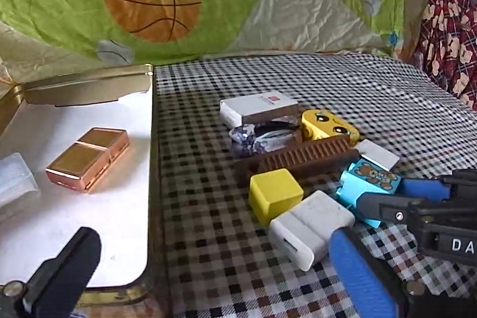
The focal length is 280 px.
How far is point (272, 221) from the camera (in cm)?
16.4
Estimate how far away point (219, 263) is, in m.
0.159
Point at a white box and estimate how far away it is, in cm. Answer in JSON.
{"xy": [261, 107], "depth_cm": 27.7}
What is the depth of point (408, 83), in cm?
44.6
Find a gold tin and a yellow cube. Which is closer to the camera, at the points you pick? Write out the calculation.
Gold tin: pixel (137, 305), depth ≈ 10.1 cm
Yellow cube: pixel (276, 191), depth ≈ 17.9 cm
Compare the depths: 10.1 < 17.9
Answer: gold tin
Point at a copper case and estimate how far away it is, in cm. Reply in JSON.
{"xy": [90, 156], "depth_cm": 21.2}
